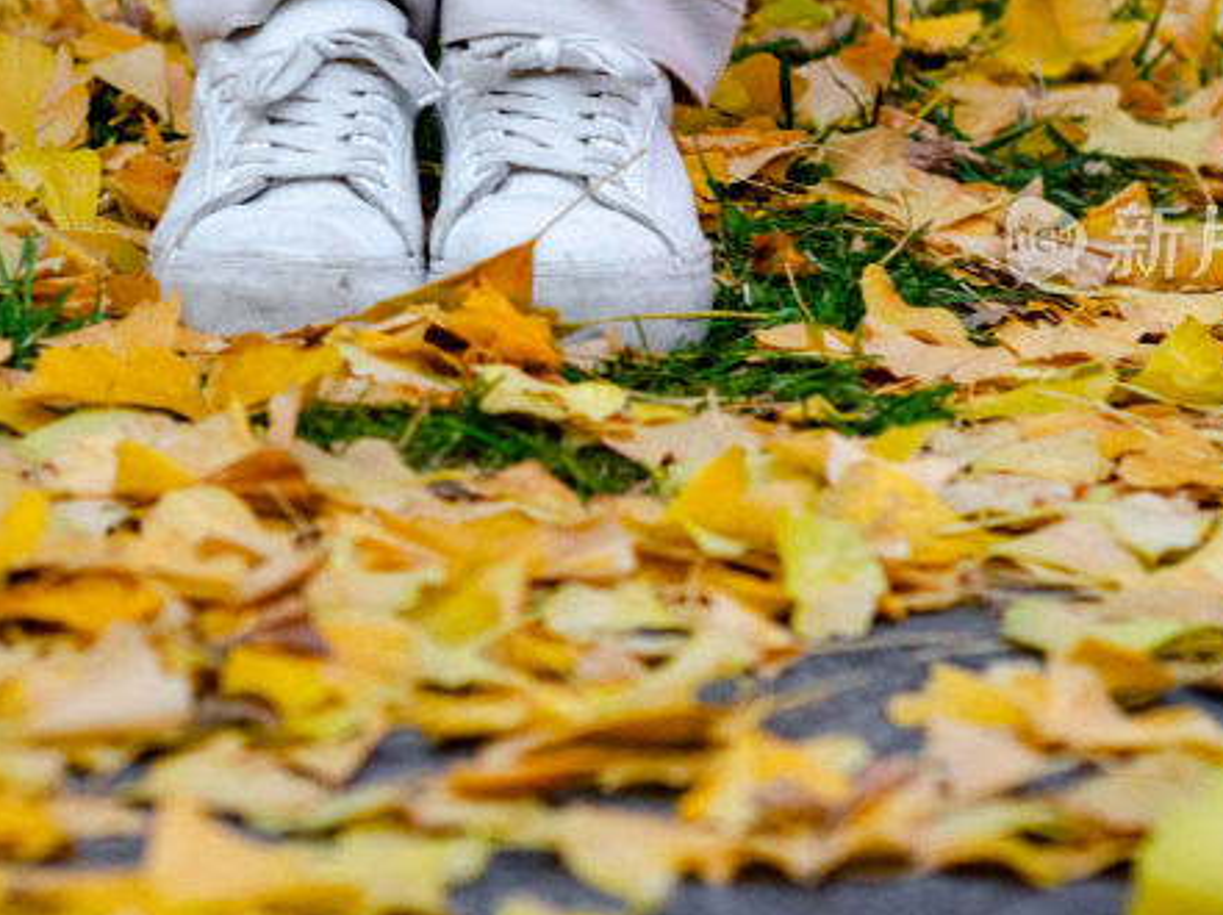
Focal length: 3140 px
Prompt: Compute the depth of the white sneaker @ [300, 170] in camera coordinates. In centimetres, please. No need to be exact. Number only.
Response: 116

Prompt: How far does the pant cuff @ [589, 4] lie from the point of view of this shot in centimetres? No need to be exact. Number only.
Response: 120

